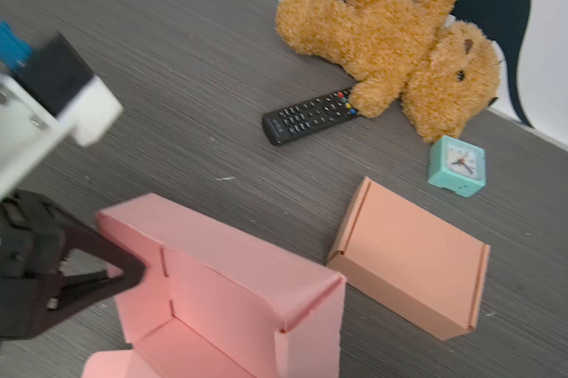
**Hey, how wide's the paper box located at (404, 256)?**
About 0.111 meters

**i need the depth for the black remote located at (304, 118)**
About 0.453 meters

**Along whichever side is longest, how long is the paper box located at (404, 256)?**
About 0.160 meters

